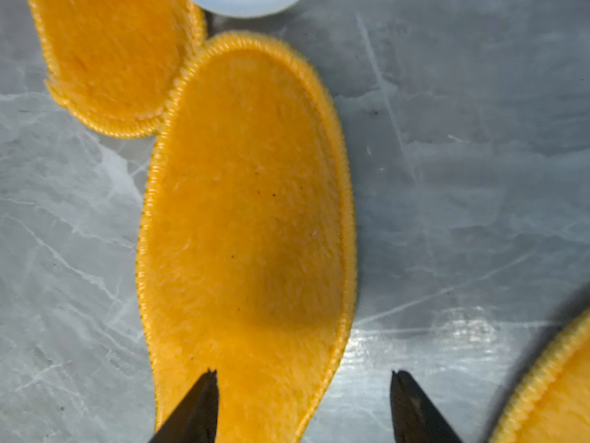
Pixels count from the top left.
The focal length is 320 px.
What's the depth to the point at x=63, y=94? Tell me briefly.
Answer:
Looks like 0.117m.
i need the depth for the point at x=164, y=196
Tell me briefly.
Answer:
0.117m from the camera.
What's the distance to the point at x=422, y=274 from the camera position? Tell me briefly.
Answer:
It's about 0.112m away.
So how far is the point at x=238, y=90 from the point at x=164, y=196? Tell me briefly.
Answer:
approx 0.044m
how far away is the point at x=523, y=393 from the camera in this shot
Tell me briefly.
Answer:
The camera is 0.107m from the point at x=523, y=393.
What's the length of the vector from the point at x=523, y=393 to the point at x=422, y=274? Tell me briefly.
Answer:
I'd say 0.048m.
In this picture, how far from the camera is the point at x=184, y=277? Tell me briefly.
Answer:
About 0.122m from the camera.
